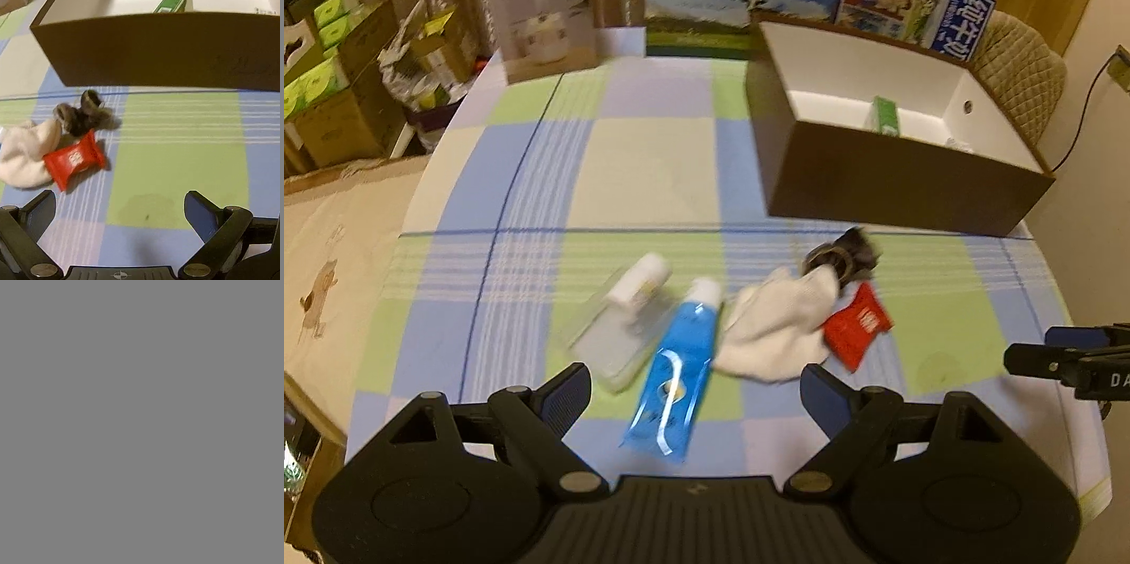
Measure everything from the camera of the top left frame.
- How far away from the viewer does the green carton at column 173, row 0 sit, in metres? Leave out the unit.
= 0.341
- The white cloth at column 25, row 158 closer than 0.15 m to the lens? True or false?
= False.
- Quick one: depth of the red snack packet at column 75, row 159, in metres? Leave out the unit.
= 0.275
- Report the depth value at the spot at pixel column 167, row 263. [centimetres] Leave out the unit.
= 22.8
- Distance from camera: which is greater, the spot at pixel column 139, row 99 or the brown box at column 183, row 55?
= spot at pixel column 139, row 99
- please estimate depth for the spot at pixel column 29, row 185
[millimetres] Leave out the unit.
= 283
